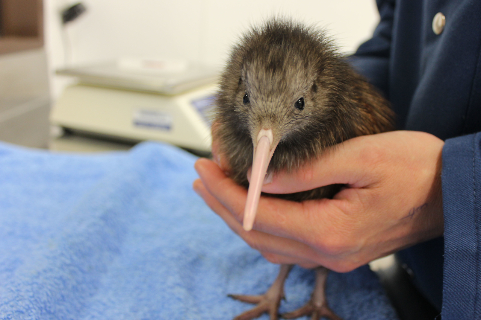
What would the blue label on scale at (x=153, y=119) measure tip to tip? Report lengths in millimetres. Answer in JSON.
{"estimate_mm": 73}
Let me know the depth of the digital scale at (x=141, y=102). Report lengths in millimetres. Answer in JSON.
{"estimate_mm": 832}
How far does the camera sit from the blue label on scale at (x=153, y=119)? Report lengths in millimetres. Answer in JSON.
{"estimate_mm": 834}
